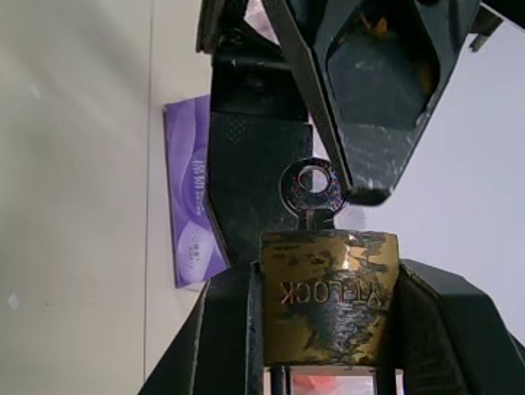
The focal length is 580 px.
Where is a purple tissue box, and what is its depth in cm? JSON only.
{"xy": [199, 260], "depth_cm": 36.6}
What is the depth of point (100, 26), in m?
0.332
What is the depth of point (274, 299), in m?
0.094
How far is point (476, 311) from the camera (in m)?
0.074
